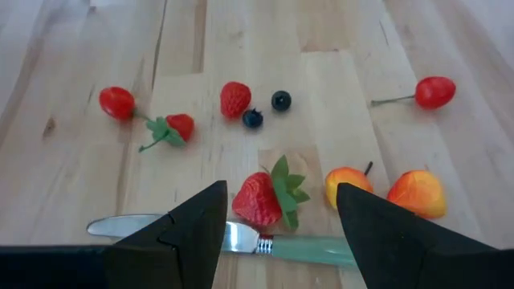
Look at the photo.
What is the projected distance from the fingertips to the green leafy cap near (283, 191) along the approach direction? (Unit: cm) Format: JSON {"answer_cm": 3.5}
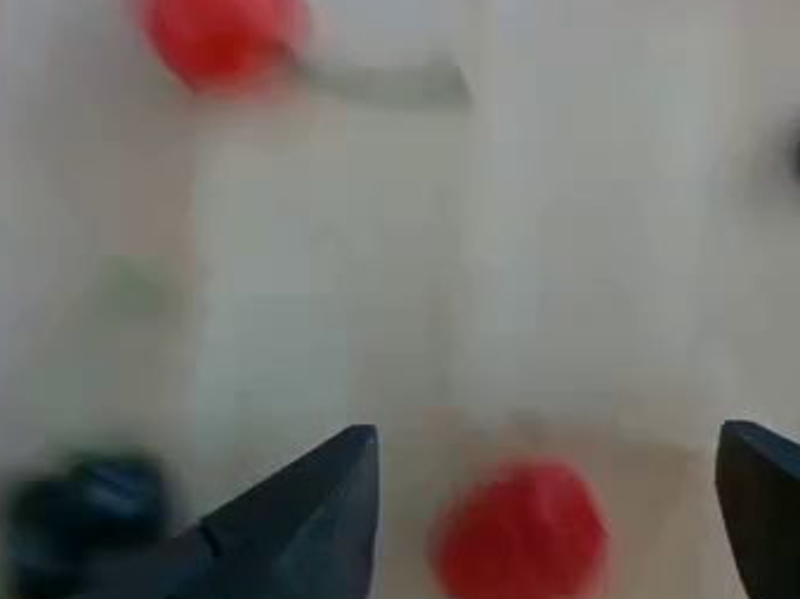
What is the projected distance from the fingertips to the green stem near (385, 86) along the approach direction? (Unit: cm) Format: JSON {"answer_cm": 5.4}
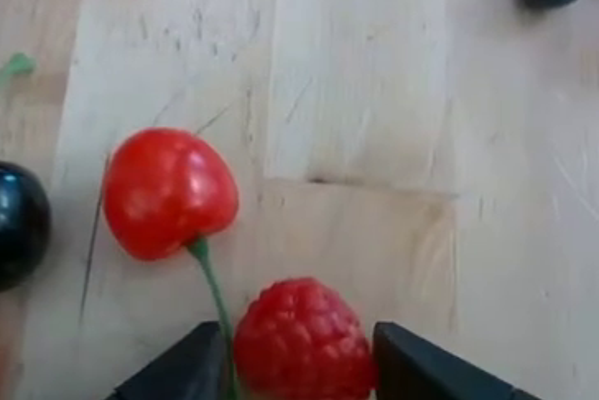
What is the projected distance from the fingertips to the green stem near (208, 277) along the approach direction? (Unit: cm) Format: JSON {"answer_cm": 0.9}
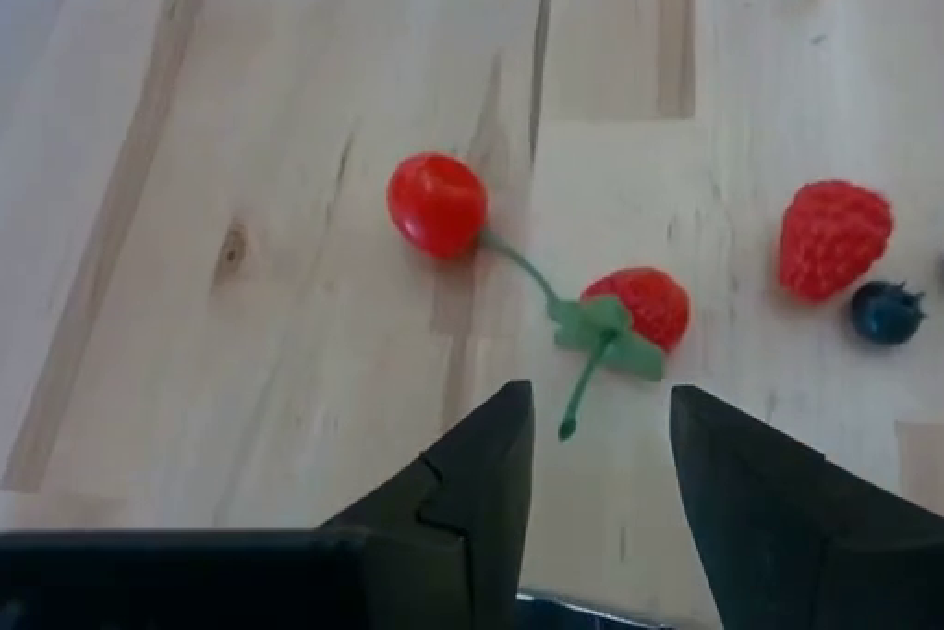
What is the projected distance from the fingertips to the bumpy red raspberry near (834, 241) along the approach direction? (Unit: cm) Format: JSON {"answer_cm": 3.2}
